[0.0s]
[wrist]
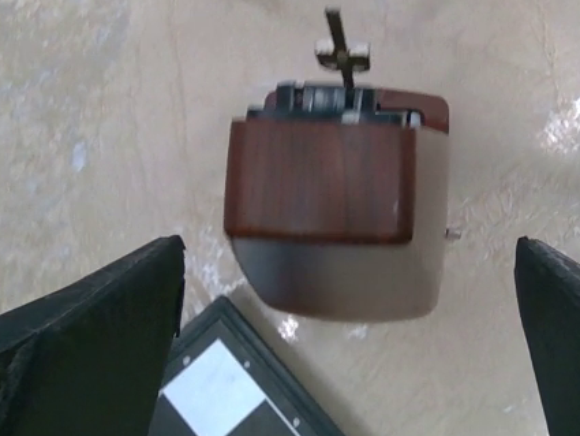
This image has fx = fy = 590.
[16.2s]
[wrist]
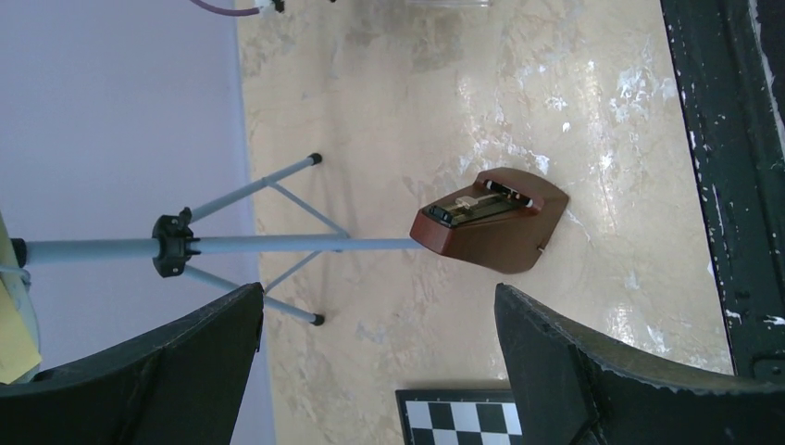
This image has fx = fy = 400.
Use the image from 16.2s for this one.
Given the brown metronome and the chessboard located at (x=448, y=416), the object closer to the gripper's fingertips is the brown metronome.
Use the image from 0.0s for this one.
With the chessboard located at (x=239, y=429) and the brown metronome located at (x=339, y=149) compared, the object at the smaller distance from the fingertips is the brown metronome.
